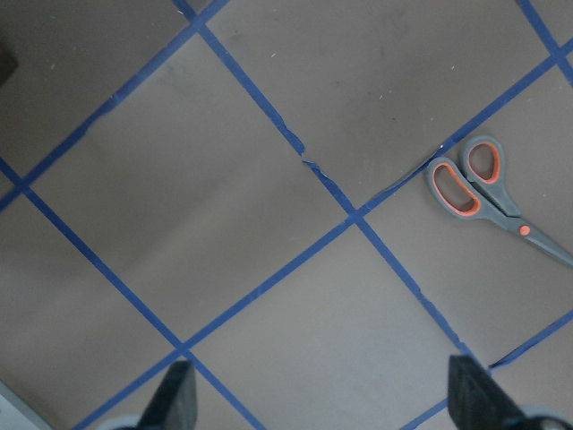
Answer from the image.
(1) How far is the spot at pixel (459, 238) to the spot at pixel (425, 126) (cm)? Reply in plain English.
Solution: Straight line: 12.2 cm.
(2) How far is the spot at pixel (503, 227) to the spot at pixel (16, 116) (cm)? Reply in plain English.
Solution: Straight line: 49.9 cm.
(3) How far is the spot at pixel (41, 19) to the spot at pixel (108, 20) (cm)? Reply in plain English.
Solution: Straight line: 6.3 cm.
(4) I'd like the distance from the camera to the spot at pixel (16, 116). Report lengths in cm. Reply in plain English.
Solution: Depth: 40.5 cm.
